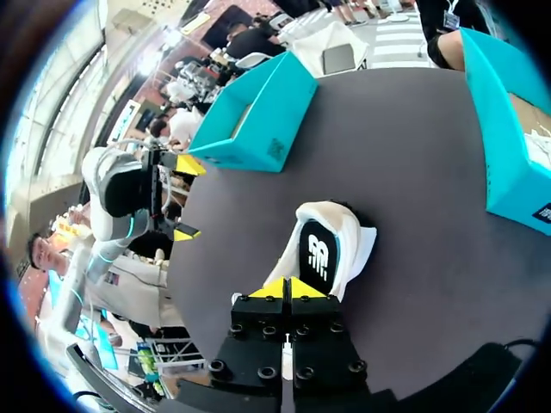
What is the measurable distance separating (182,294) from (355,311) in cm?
66.0

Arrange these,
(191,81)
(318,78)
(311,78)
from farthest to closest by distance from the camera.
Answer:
(191,81) > (318,78) > (311,78)

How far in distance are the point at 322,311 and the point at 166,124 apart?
2482 mm

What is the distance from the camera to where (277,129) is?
366mm

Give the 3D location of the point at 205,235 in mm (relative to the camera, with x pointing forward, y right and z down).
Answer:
(562, -278, 79)

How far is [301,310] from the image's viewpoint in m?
0.075

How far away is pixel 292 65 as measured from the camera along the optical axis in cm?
33.9

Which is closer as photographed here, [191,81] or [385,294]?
[385,294]

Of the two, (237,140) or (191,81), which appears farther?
(191,81)

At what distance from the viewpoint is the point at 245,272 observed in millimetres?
392

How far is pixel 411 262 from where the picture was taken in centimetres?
20.0

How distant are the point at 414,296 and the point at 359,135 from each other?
29.0 centimetres

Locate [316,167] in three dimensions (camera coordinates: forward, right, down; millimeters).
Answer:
(350, 56, -88)

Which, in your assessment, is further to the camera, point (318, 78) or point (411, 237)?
point (318, 78)

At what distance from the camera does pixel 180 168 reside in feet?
0.639

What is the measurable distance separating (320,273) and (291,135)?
316mm

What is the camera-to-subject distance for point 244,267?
399 millimetres

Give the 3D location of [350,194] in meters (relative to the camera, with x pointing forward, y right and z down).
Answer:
(0.289, 0.104, -0.030)

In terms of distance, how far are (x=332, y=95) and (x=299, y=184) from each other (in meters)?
0.251

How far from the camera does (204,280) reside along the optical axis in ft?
1.636

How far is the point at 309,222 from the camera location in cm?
21.3

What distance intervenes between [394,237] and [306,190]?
7.40 inches

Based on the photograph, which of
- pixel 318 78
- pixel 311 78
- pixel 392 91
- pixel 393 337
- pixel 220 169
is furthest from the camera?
pixel 220 169
